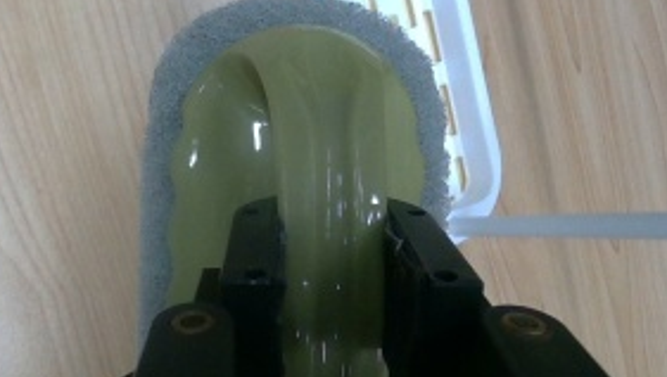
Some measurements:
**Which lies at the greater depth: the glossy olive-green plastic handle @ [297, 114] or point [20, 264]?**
point [20, 264]

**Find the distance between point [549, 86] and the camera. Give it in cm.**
27.9 centimeters

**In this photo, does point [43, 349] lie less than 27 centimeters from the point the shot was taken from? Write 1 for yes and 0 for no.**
1

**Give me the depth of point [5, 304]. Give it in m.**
0.156 meters

